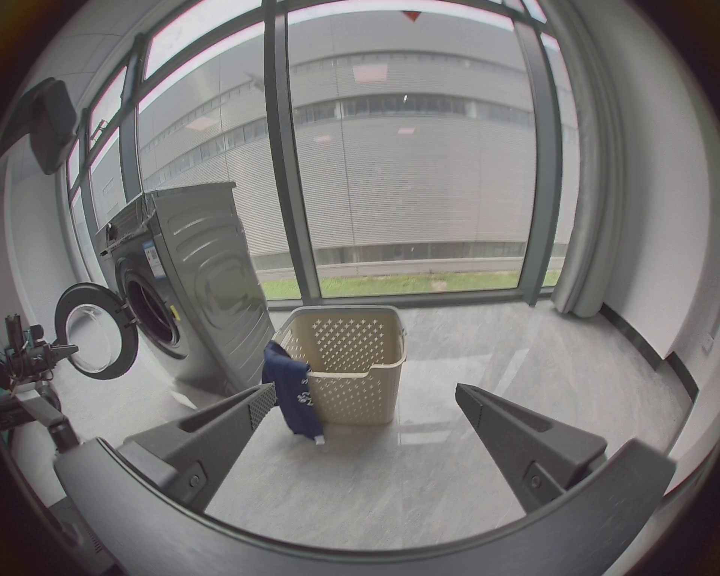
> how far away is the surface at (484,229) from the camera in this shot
It's 1032 millimetres away.
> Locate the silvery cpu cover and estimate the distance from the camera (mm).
This photo doesn't show any silvery cpu cover.
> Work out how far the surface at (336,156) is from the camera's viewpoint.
904 millimetres from the camera.
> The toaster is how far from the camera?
I can't answer that: there isn't a toaster in the photo.
